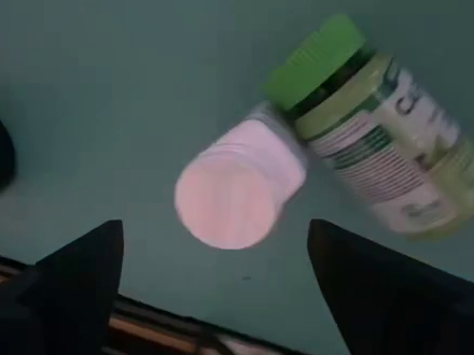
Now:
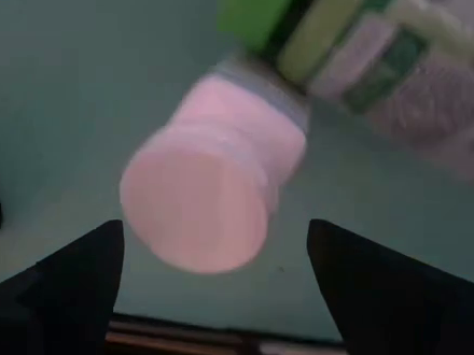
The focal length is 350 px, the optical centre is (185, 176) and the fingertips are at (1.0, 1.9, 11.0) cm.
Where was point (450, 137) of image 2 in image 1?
[392, 200]
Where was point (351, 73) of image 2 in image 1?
[343, 145]
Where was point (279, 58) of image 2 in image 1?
[298, 120]
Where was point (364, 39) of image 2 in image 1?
[357, 125]
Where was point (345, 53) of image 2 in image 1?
[342, 131]
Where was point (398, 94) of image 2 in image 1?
[367, 164]
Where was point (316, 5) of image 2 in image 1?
[333, 96]
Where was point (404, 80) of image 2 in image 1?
[373, 157]
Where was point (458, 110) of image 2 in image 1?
[400, 183]
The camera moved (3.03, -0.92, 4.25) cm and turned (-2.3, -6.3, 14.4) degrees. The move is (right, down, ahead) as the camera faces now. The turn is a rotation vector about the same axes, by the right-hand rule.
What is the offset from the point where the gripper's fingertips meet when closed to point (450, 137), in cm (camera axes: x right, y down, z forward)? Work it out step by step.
In image 1: (392, 200)
Lens distortion: small
Without the rotation = (392, 200) rotated by (2.3, 6.3, -14.4) degrees = (445, 126)
Parallax in y = 126 - 137 = -11 px
Pixels from centre = 126 - 176 = -50 px
Depth = (focal length × move down - pixels from centre × move ahead) / parallax = (350 × (-0.92) - (-50) × 4.25) / (-11) = (-322 - (-212.5)) / (-11) = -109.5 / (-11) = 10.0 cm
Right of the camera = (x - centre x) × depth / focal length = (450 - 185) × 10.0 / 350 = 7.6 cm
Down from the camera = (y - centre y) × depth / focal length = (137 - 176) × 10.0 / 350 = -1.1 cm
Offset = (right, down, depth) - fingertips = (7.6, -1.1, 10.0) - (1.0, 1.9, 11.0) = (6.6, -3.0, -1.0) cm
Between the fingers? no
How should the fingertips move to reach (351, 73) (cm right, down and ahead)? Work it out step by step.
In image 1: (343, 145)
Lens distortion: small
Without the rotation = (343, 145) rotated by (2.3, 6.3, -14.4) degrees = (377, 83)
Parallax in x = 377 - 351 = 26 px
Pixels from centre = 377 - 185 = 192 px
Depth = (focal length × move right - pixels from centre × move ahead) / parallax = (350 × 3.03 - 192 × 4.25) / 26 = (1060.5 - 816) / 26 = 244.5 / 26 = 9.4 cm
Right of the camera = (x - centre x) × depth / focal length = (351 - 185) × 9.4 / 350 = 4.5 cm
Down from the camera = (y - centre y) × depth / focal length = (73 - 176) × 9.4 / 350 = -2.8 cm
Offset = (right, down, depth) - fingertips = (4.5, -2.8, 9.4) - (1.0, 1.9, 11.0) = (3.5, -4.7, -1.6) cm
Between the fingers? no
